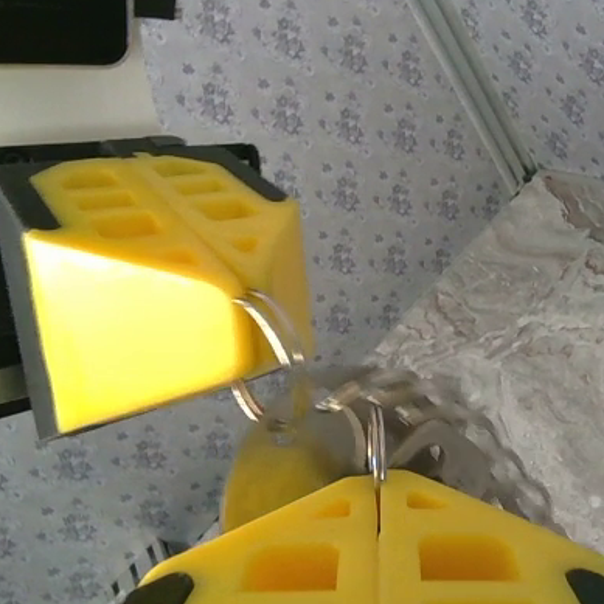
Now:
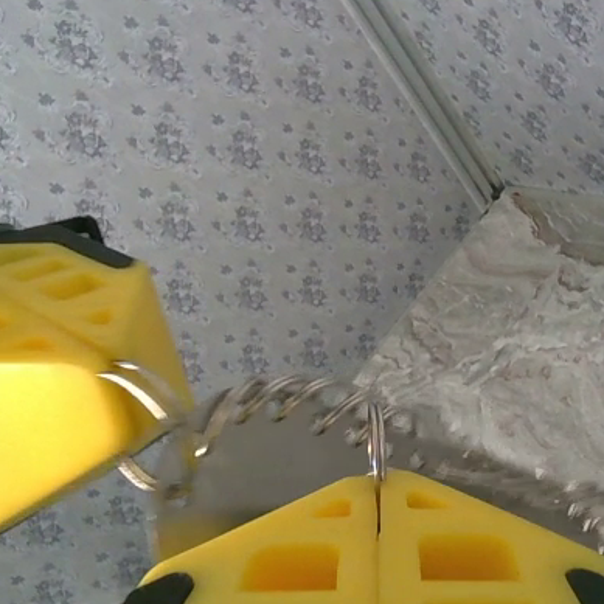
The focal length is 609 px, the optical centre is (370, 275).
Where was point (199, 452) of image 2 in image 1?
moved
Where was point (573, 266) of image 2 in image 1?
[601, 250]
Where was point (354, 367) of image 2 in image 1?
[377, 336]
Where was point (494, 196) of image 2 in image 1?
[526, 178]
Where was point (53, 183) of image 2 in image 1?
hidden
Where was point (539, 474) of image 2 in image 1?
[554, 446]
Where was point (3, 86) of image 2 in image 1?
hidden
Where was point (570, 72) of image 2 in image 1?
out of view
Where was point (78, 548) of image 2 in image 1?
[104, 487]
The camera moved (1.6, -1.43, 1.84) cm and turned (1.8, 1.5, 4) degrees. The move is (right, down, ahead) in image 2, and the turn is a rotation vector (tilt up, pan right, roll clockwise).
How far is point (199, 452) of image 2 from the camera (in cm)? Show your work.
In image 1: it moved, so can't triangulate
Depth ≈ 9.9 cm
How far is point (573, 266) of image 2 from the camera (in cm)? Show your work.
In image 1: (601, 250)
Lens distortion: small
Corrected for the turn = (601, 250) rotated by (-1.8, -1.5, -4) degrees = (581, 254)
Shift in y = 254 − 266 = -12 px
Pixels from centre = 254 − 275 = -21 px
Depth = (focal length × move down − pixels from centre × move ahead) / shift = (609 × (-1.43) − (-21) × 1.84) / (-12) = (-870.87 − (-38.64)) / (-12) = -832.23 / (-12) = 69.4 cm
